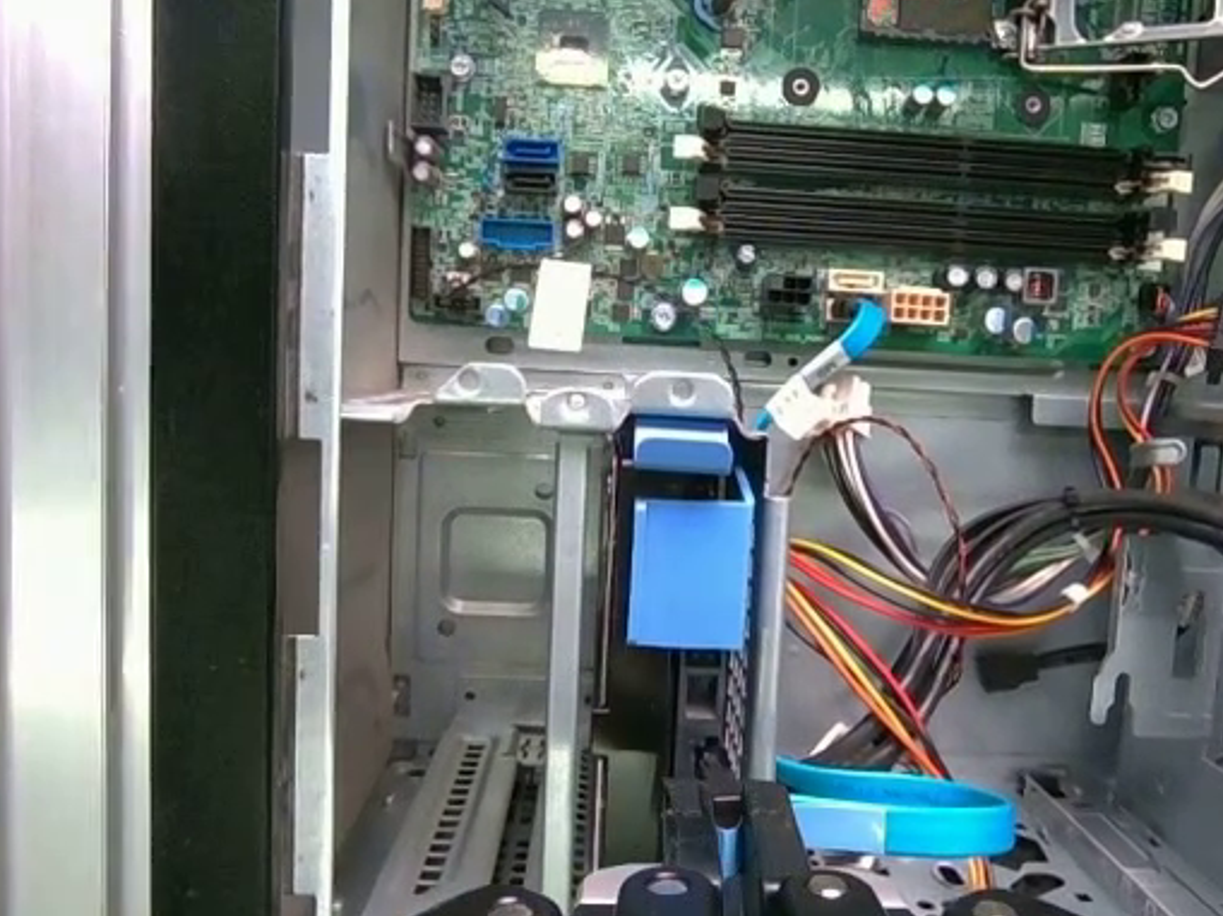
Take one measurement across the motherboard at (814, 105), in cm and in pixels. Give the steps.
Real span ~ 24.4 cm
Endpoints: (409, 94), (1180, 116)
Apparent span = sqrt((1180 - 409)**2 + (116 - 94)**2) = 771 px
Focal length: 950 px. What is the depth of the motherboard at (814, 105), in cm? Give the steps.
Distance from the camera = focal length * real span / apparent span = 950 * 24.4 / 771 = 30.1 cm
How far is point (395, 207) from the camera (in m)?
0.288
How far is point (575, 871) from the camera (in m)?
0.174
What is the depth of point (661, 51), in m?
0.295
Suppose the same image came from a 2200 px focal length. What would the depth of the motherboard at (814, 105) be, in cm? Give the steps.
Distance from the camera = focal length * real span / apparent span = 2200 * 24.4 / 771 = 69.6 cm
